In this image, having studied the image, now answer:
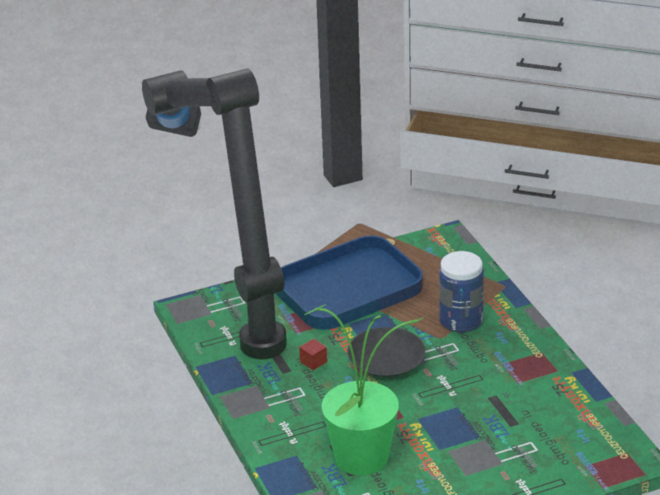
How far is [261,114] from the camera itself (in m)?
5.643

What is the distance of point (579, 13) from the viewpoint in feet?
15.639

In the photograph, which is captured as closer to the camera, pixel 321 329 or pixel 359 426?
pixel 359 426

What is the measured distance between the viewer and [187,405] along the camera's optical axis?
4498 mm

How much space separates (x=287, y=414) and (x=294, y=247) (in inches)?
71.79

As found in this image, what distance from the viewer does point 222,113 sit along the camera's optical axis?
124.06 inches

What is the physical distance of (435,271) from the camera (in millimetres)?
3590

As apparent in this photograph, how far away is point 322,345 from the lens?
3349mm

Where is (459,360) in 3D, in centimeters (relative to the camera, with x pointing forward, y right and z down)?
(335.6, 23.9, 20.9)

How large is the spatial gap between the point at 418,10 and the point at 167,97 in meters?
1.793

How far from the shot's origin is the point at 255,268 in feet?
10.779

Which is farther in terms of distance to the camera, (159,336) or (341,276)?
(159,336)

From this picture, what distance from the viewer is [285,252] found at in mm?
5024

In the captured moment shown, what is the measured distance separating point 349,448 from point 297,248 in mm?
2006

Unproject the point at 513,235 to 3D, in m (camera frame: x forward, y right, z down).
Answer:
(5.056, 0.509, -0.033)

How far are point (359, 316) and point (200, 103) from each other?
1.797ft

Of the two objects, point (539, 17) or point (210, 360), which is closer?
point (210, 360)
